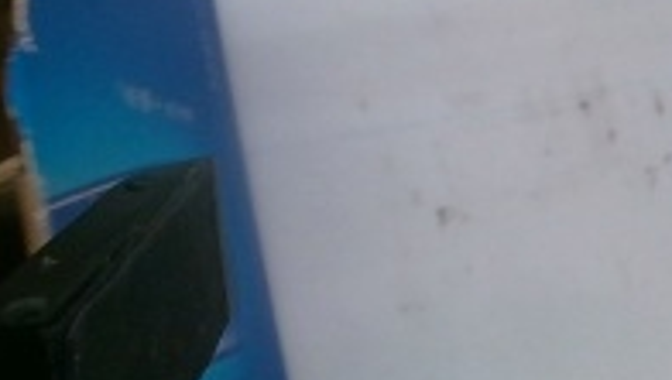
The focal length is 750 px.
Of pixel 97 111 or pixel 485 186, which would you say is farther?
pixel 485 186

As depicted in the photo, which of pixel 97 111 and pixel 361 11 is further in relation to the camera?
pixel 361 11

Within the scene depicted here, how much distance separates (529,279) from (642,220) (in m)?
0.054

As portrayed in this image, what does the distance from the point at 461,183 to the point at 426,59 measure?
55 mm

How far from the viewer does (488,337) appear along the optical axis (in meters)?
0.314

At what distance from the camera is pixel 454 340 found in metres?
0.316

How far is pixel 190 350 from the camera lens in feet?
0.307

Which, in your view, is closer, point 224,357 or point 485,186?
point 224,357

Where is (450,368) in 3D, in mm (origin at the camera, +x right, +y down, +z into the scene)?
(50, 75, 317)

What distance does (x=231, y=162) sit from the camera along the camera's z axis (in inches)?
12.33

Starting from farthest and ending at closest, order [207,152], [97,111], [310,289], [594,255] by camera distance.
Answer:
[310,289]
[594,255]
[207,152]
[97,111]

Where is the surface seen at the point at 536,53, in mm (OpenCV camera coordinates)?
(86, -59, 308)

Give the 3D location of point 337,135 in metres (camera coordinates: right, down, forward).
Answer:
(0.002, -0.024, 0.323)

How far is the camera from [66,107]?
0.614 ft

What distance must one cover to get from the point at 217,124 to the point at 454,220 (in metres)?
0.105

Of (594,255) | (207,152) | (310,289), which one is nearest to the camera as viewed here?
(207,152)

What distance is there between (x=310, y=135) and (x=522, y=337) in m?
0.125

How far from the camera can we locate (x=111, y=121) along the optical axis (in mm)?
209

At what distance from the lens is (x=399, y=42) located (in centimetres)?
31.8

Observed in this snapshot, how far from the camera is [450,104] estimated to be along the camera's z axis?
1.033ft

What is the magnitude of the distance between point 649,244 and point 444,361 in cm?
10.0

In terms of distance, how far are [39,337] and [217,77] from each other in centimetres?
25.5

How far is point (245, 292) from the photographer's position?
29.8 centimetres
